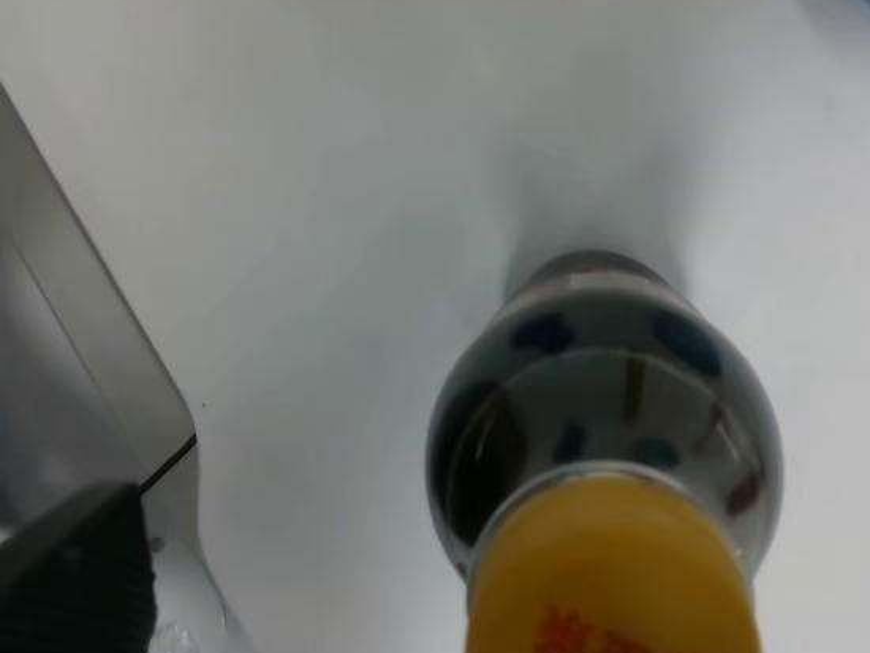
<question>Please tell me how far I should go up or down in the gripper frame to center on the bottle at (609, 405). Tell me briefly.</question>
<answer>Target offset 5 mm up.</answer>
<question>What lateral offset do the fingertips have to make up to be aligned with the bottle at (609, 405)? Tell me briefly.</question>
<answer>13 mm right, approximately.</answer>
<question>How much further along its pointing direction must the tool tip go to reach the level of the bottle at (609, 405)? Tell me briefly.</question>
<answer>I'd say 28 mm.</answer>
